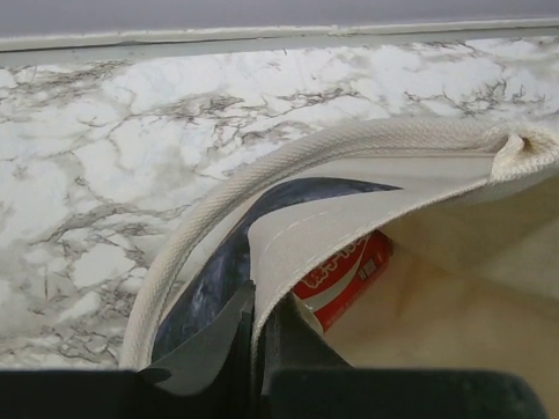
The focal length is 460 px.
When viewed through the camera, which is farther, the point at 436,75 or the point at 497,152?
the point at 436,75

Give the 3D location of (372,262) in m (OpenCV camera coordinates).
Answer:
(0.085, 0.049, 0.413)

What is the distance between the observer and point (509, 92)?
60.2 centimetres

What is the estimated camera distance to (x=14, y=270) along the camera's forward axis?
0.43 meters

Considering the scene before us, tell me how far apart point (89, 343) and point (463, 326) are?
0.33 m

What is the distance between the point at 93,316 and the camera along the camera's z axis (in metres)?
0.42

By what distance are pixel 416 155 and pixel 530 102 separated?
1.800ft

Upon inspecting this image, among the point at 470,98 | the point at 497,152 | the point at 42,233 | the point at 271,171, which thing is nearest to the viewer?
the point at 497,152

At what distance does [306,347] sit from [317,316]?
12.44 inches

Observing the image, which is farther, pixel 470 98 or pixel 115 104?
pixel 470 98

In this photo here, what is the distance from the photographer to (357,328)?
1.396 ft

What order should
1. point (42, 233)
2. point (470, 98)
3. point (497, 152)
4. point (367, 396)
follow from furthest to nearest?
1. point (470, 98)
2. point (42, 233)
3. point (497, 152)
4. point (367, 396)

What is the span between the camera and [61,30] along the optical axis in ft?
1.78

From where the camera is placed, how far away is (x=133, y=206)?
1.543 ft

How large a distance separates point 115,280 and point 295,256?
358 millimetres

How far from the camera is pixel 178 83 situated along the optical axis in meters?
0.54

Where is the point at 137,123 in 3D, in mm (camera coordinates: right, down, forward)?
(-158, -95, 511)

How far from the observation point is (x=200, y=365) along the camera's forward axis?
78 millimetres

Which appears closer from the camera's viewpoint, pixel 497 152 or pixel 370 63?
pixel 497 152

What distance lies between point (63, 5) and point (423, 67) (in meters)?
0.44

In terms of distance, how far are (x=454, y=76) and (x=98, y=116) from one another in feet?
1.46

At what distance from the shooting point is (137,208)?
470 millimetres

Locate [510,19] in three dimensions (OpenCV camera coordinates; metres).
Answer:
(0.332, -0.272, 0.654)
